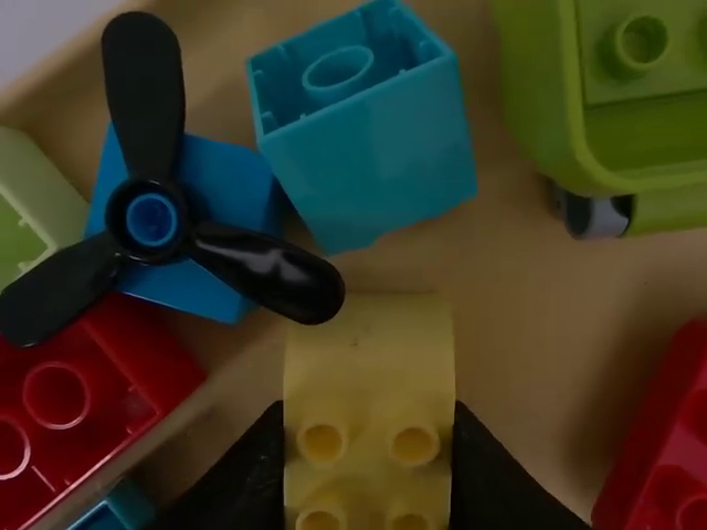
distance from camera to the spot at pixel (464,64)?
9.3 cm
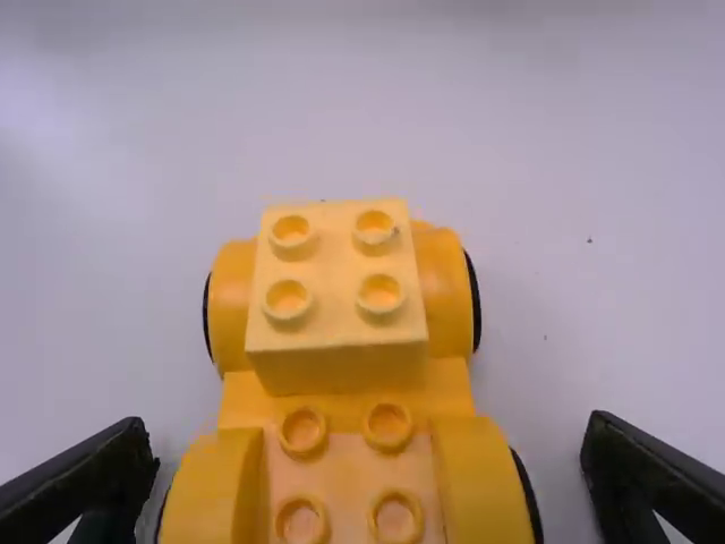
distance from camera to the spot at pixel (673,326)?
12.0 cm
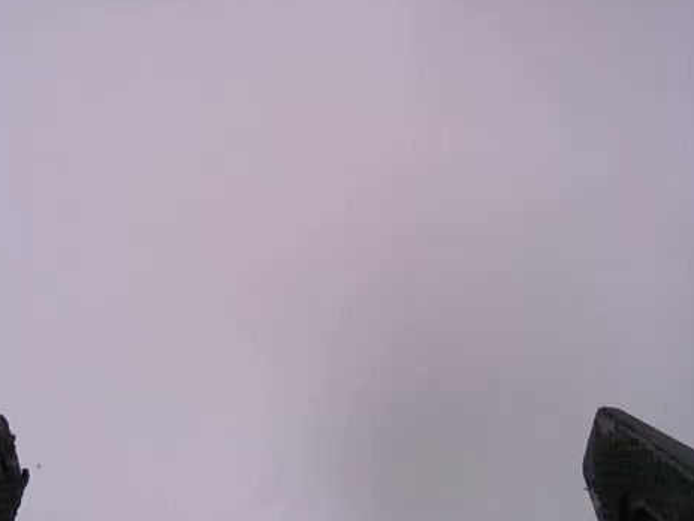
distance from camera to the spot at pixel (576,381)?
28.9 cm
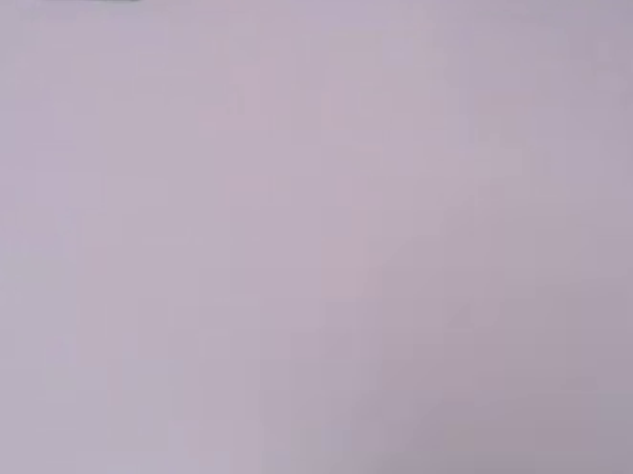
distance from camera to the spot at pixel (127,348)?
32.0 cm
